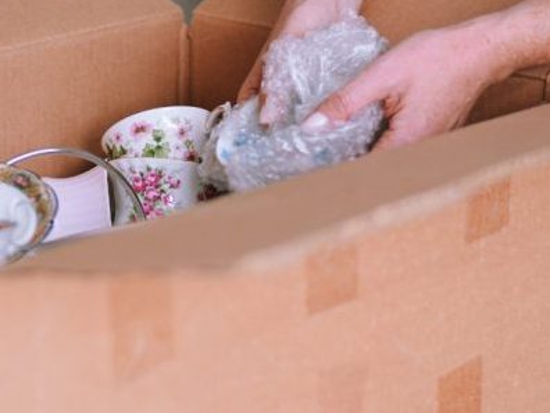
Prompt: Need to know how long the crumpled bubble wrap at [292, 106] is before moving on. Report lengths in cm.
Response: ~16.8 cm

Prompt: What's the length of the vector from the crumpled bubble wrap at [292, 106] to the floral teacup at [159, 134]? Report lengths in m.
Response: ~0.149 m

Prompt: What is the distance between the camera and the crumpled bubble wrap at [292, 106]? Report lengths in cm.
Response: ~169.6 cm

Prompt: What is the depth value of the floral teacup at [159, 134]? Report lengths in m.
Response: ~1.797 m

